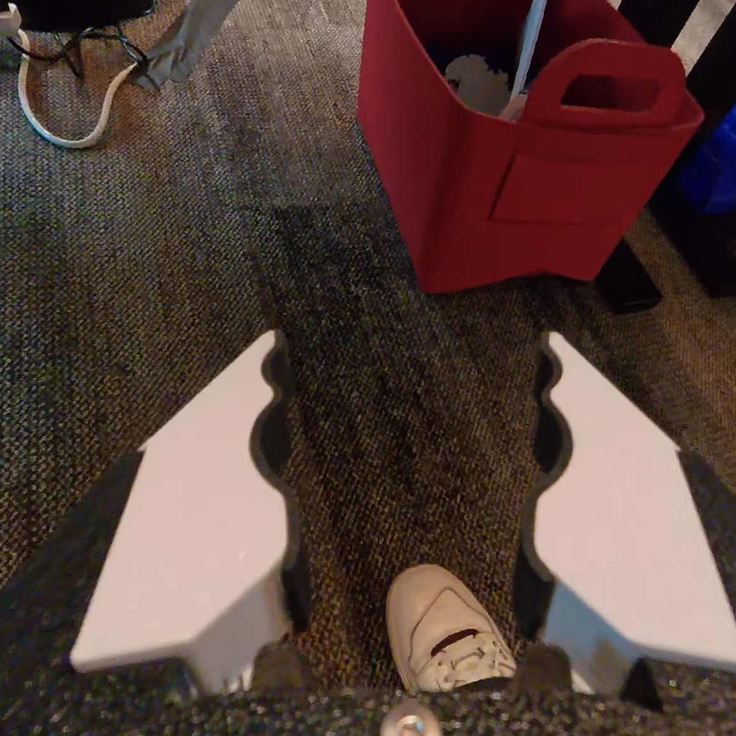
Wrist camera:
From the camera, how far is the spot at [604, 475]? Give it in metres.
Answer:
about 0.082 m
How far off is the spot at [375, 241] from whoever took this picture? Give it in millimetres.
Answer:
about 765 mm
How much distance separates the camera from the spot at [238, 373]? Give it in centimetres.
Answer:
about 11.6 cm
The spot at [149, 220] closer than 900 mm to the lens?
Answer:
yes
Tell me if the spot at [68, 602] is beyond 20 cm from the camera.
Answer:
no
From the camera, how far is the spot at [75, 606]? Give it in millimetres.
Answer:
about 68 mm
